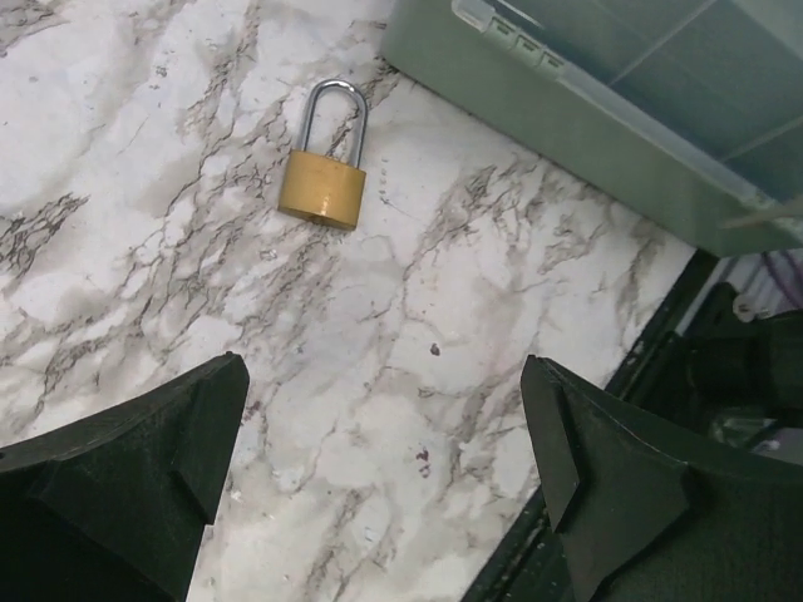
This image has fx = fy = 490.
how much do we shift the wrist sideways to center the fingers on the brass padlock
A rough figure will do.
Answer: About 2 inches to the left, I think.
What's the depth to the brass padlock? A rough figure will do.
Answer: It's 14 inches away.
